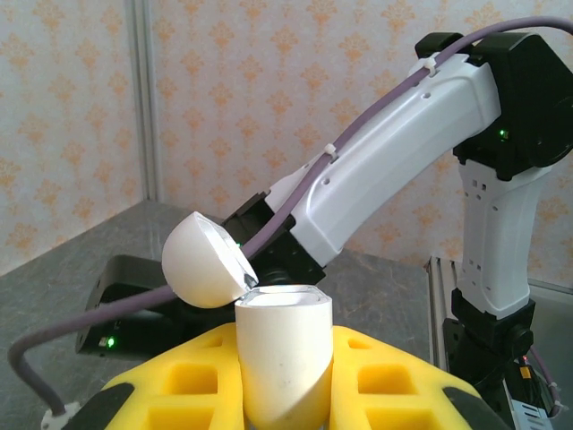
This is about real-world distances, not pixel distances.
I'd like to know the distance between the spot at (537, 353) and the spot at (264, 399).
64.4 cm
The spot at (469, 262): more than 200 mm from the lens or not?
yes
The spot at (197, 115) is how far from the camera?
83.4 cm
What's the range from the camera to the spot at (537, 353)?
54.0 cm
